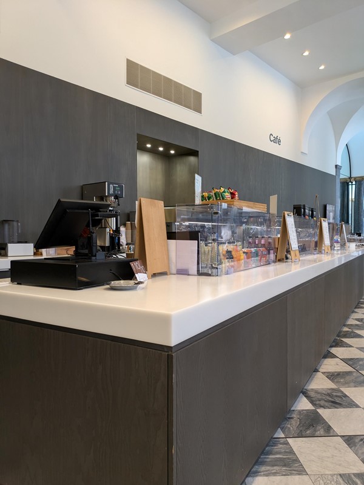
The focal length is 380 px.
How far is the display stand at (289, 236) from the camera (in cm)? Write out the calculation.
Opposite edges: (284, 211), (285, 260)
Actual size ≈ 37.1 cm
Size in pixels = √((285 - 284)² + (260 - 211)²) = 49 px
Depth = focal length × actual size / size in pixels = 380 × 37.1 / 49 = 287.7 cm
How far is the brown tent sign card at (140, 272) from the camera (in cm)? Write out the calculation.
Opposite edges: (135, 260), (144, 282)
Actual size ≈ 9.9 cm
Size in pixels = √((144 - 135)² + (282 - 260)²) = 24 px
Depth = focal length × actual size / size in pixels = 380 × 9.9 / 24 = 156.8 cm
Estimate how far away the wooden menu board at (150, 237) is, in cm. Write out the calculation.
Opposite edges: (144, 197), (149, 278)
Actual size ≈ 39.1 cm
Size in pixels = √((149 - 144)² + (278 - 197)²) = 81 px
Depth = focal length × actual size / size in pixels = 380 × 39.1 / 81 = 183.4 cm
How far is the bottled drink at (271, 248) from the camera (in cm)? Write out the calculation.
Opposite edges: (269, 236), (271, 263)
Actual size ≈ 18.9 cm
Size in pixels = √((271 - 269)² + (263 - 236)²) = 27 px
Depth = focal length × actual size / size in pixels = 380 × 18.9 / 27 = 266.0 cm
